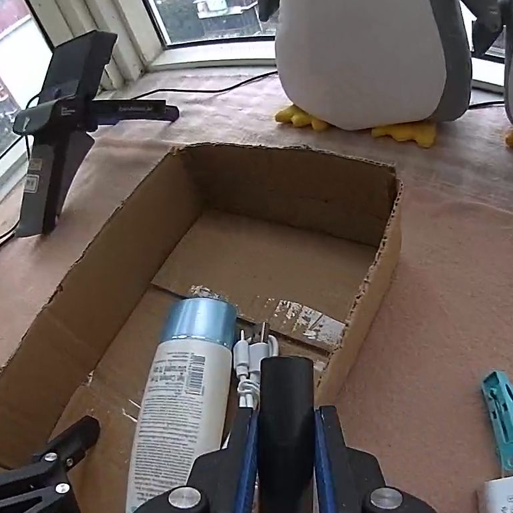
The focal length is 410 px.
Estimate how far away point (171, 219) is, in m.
0.282
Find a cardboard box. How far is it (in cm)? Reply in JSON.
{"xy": [288, 233], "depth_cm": 27.1}
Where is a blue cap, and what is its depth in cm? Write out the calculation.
Location: (191, 317)
Edge pixels: (168, 318), (234, 325)
Apparent size = √((234 - 168)² + (325 - 318)²) = 66 px
Actual size ≈ 3.9 cm
Depth = focal length × actual size / apparent size = 410 × 3.9 / 66 = 24.2 cm
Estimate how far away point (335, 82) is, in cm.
27.5
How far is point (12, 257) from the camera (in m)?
0.361
